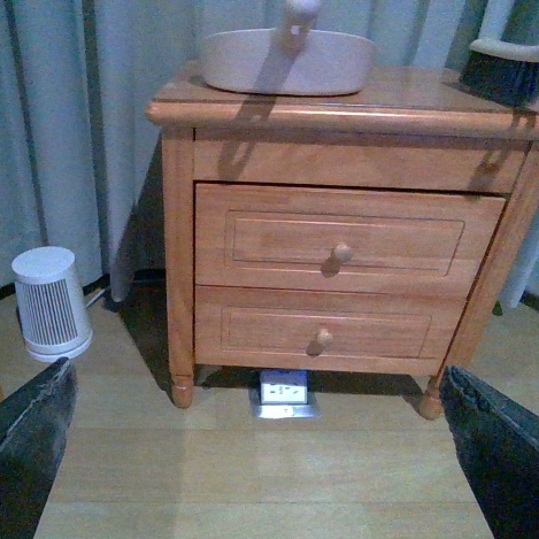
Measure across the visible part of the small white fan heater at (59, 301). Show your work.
Actual span ≈ 12.0 cm
Endpoints: (19, 311), (83, 296)
Apparent span = √((83 − 19)² + (311 − 296)²) = 66 px
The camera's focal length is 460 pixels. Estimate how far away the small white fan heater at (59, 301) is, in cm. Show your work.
Distance from the camera = focal length × actual span ÷ apparent span = 460 × 12.0 ÷ 66 = 83.6 cm
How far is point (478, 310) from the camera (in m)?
0.638
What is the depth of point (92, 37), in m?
0.787
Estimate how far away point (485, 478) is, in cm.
8.5
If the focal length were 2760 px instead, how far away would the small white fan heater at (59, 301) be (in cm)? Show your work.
Distance from the camera = focal length × actual span ÷ apparent span = 2760 × 12.0 ÷ 66 = 501.8 cm
